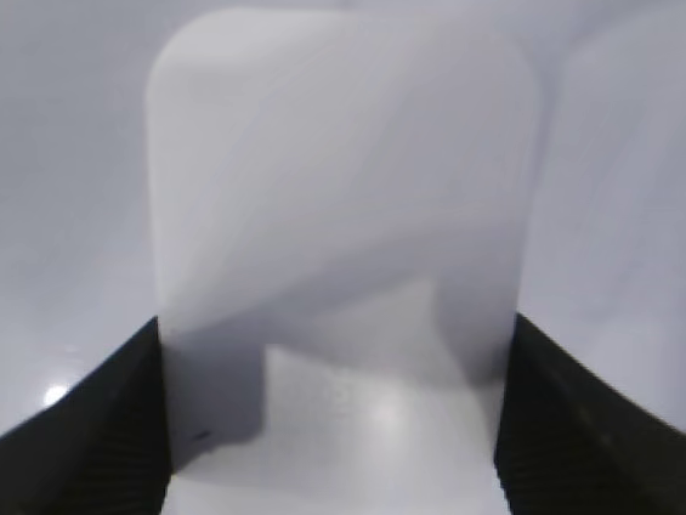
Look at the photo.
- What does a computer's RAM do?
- Temporarily holds data in use
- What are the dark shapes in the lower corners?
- They are probably the fingers of the gripper.
- Please compare the spot at (230,428) and the spot at (52,425) and say which is nearer to the camera.
- the spot at (52,425)
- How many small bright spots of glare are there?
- There is one small bright spot of glare.
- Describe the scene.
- A blurry, pale object with rounded upper corners fills the middle of the view, with grey shadows across its lower part. Dark shapes, likely gripper fingers, come in from both lower corners. The background is a plain, pale bluish-grey surface with a little glare.
- Quick one: how much further out is the spot at (9,389) than the spot at (228,486)?
- 11.4 centimeters
- Distance of the spot at (282,207) relative to the spot seen at (344,235)?
- 1.1 centimeters
- Which is the more faraway one, the spot at (24,171) or the spot at (356,389)?
- the spot at (24,171)
